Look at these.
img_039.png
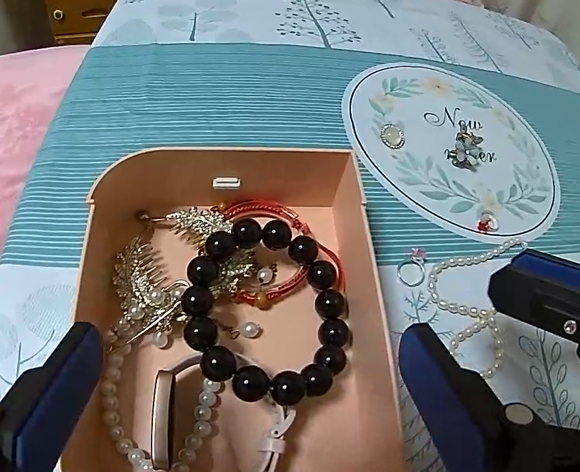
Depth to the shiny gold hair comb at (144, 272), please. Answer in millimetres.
196 millimeters

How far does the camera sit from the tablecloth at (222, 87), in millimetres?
304 millimeters

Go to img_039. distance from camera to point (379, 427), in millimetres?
158 millimeters

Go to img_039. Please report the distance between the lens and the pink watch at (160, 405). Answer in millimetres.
147 millimeters

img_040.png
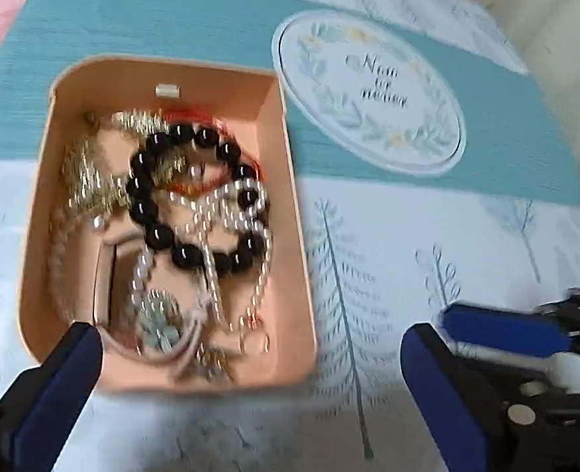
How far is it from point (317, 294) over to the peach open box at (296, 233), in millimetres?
55 millimeters

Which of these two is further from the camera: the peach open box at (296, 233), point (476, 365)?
the peach open box at (296, 233)

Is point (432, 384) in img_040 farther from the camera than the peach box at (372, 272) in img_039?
no

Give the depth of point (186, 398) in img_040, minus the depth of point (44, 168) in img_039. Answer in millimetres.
-50 millimeters

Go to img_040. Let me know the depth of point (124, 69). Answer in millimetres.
208 millimeters

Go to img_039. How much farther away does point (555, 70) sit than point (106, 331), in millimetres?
263 millimeters

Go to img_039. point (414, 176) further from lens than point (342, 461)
yes

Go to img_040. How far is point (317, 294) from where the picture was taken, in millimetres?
240 millimeters

